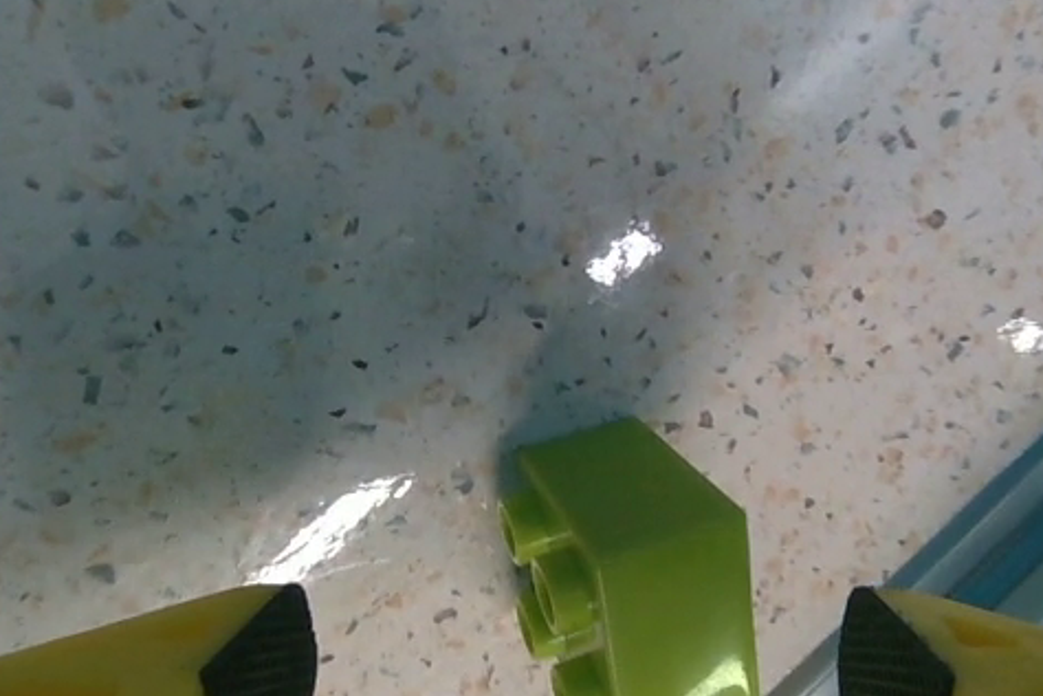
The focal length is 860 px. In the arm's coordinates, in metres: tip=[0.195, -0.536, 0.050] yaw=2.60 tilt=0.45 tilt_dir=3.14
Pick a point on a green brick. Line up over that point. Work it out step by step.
Green brick: at (632, 593)
Going straight down, the gripper lands at: (547, 586)
Error right in the image ≈ 0.008 m
Error up in the image ≈ 0.001 m
Image right, in the arm's axes = (cos(yaw), sin(yaw)) = (cos(2.60), sin(2.60)) = (-0.857, 0.516)
Image up, in the arm's axes = (-sin(yaw), cos(yaw)) = (-0.516, -0.857)
Move = error right × image right + error up × image up = 0.008 × (-0.857, 0.516) + 0.001 × (-0.516, -0.857) = (-0.007, 0.003) m
Goal = tip + move = (0.195, -0.536) + (-0.007, 0.003) = (0.188, -0.533) m
Length of the move = √((-0.007)² + 0.003²) = 0.008 m
Already lined up (within 0.02 m)? 0.008 < 0.02, so yes
